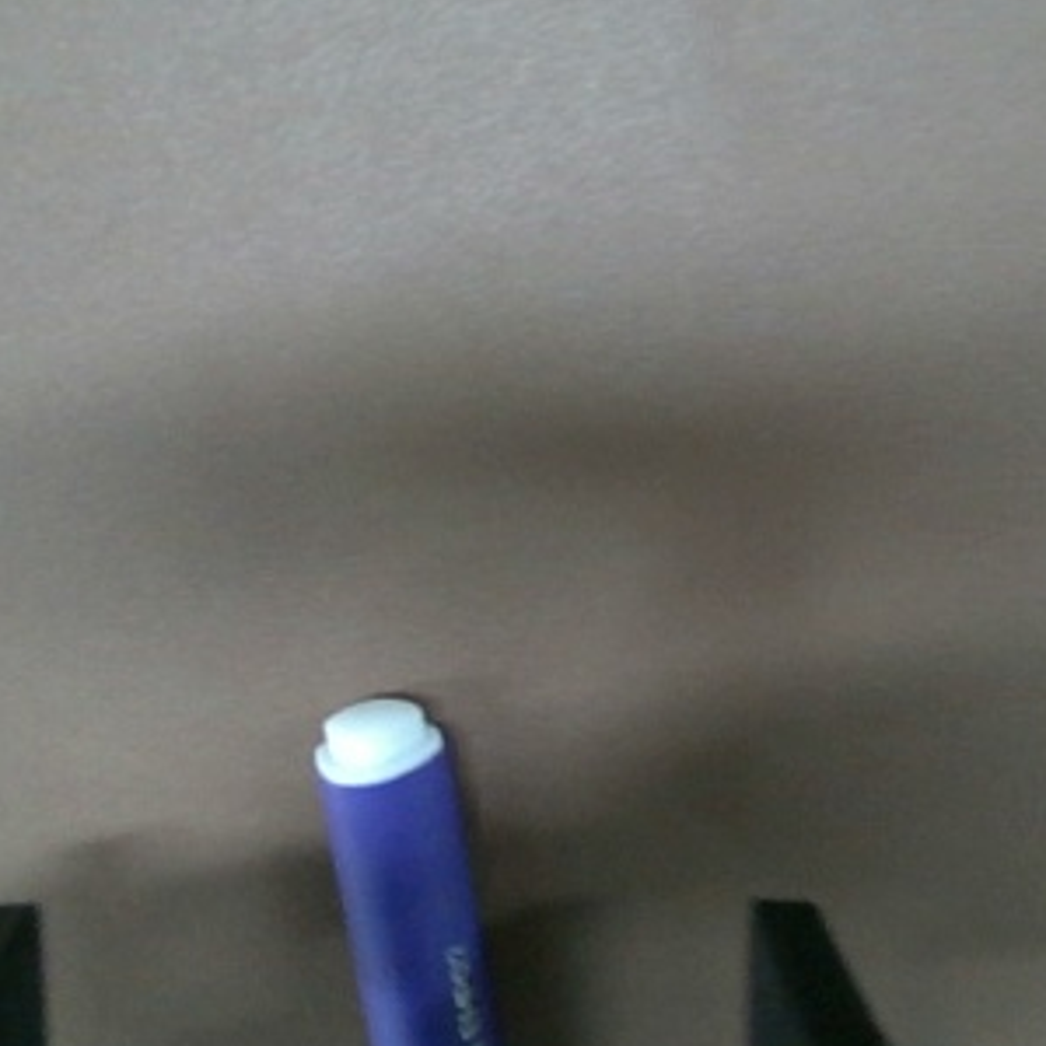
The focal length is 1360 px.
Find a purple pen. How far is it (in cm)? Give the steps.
Position in the image: (414, 963)
Edge pixels: (359, 995), (486, 972)
Size in the image = sqrt((486 - 359)^2 + (995 - 972)^2) = 129 px
Real size ≈ 1.5 cm
Depth = focal length * real size / size in the image = 1360 * 1.5 / 129 = 15.8 cm
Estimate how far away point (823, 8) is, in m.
0.149
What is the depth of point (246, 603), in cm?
16.3
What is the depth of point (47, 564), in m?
0.164
